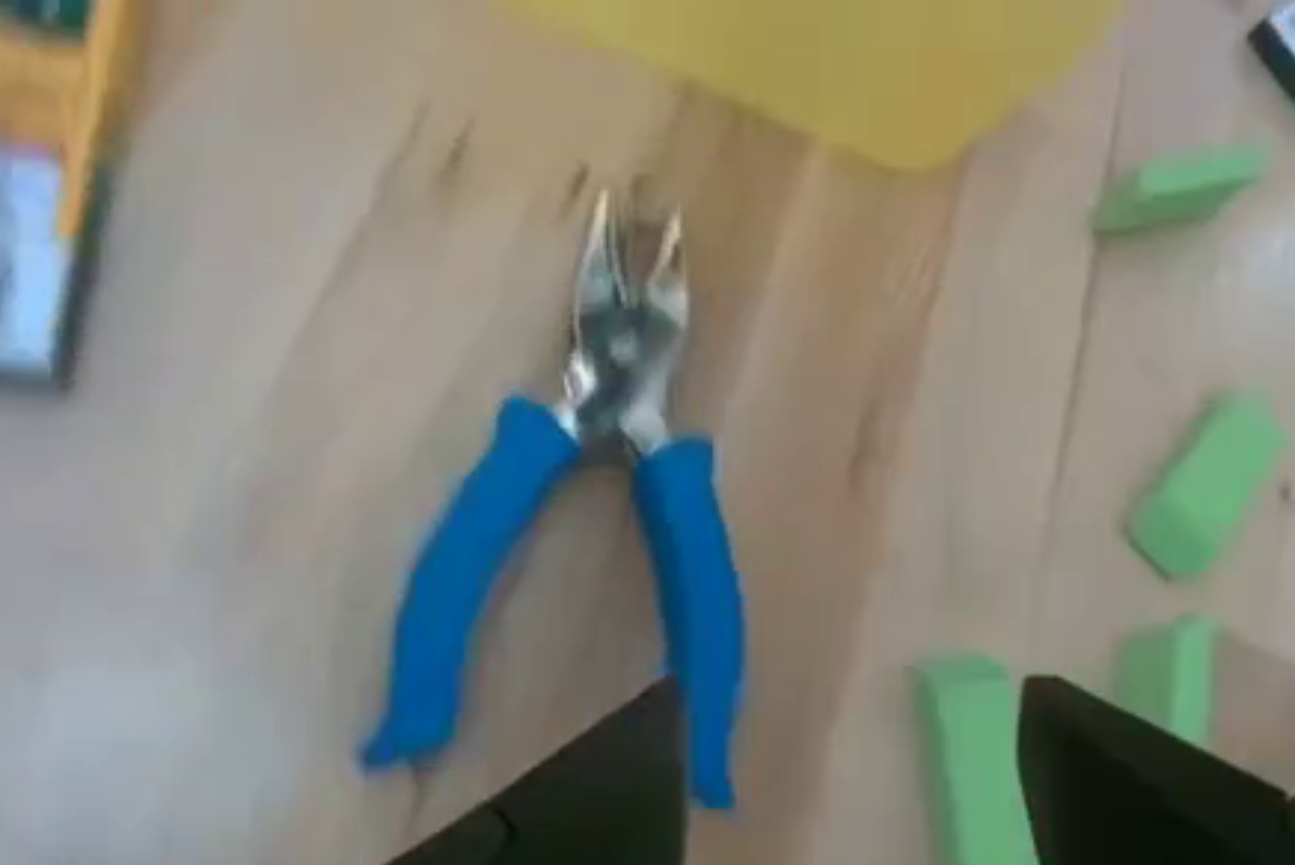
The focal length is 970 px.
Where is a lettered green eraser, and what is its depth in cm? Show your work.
Location: (1183, 521)
Endpoints: (1177, 459), (1246, 510)
Span in pixels = √((1246 − 1177)² + (510 − 459)²) = 86 px
Actual span ≈ 2.4 cm
Distance from the camera = focal length × actual span ÷ span in pixels = 970 × 2.4 ÷ 86 = 27.1 cm
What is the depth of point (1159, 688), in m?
0.23
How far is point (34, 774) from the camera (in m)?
0.16
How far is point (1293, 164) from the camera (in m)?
0.32
